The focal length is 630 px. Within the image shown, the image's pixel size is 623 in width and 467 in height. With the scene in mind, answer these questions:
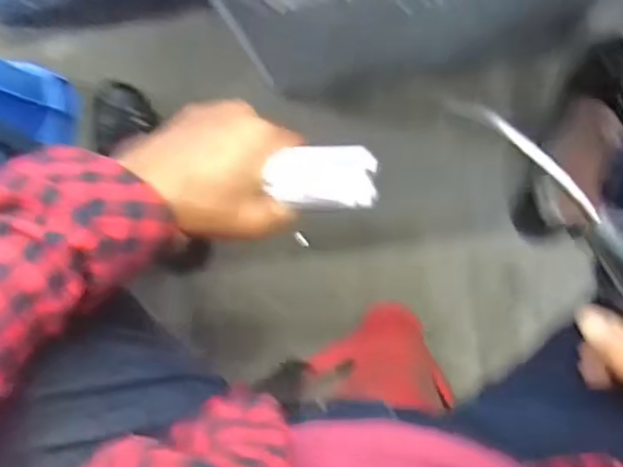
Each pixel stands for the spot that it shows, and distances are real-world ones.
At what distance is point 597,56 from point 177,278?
59.1 centimetres

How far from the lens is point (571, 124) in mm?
765

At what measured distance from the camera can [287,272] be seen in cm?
79.4

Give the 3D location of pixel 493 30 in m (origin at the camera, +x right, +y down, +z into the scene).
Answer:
(0.193, -0.216, 0.670)

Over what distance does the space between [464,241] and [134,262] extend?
536 millimetres

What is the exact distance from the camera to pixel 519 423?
38.8 cm

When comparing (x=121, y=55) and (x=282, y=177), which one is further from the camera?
(x=121, y=55)

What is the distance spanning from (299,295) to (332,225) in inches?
3.83

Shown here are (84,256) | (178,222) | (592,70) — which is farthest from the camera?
(592,70)

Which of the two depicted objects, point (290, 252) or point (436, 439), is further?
point (290, 252)

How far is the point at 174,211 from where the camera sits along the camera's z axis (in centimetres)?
34.0

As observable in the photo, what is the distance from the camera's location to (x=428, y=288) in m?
0.810

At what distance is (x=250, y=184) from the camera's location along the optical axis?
0.359 meters

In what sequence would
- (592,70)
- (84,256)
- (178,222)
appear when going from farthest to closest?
(592,70)
(178,222)
(84,256)

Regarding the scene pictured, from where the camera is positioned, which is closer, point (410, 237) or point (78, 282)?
point (78, 282)

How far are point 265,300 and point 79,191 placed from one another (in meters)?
0.491

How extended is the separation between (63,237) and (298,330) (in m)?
0.513

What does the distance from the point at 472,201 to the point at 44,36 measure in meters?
0.587

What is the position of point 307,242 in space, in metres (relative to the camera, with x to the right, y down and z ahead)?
(-0.006, 0.012, 0.792)

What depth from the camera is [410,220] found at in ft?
2.558

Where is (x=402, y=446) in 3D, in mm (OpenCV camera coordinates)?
(47, 110, 325)

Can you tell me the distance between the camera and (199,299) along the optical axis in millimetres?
787

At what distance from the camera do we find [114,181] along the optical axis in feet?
1.082
